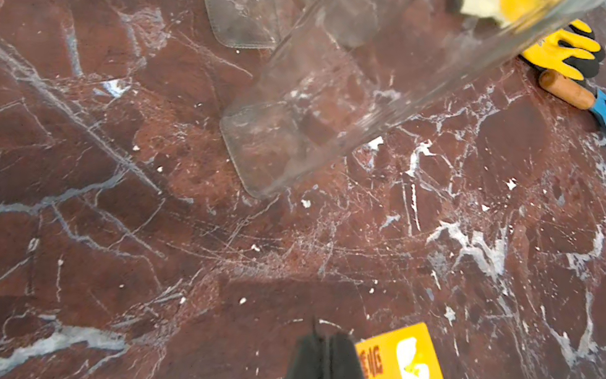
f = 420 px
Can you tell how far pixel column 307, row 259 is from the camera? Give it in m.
0.253 m
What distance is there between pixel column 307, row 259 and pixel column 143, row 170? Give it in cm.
10.2 cm
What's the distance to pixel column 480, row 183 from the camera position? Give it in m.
0.352 m
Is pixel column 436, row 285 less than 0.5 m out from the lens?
yes
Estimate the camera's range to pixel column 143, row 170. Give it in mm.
218 mm
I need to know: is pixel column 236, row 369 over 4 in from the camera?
yes
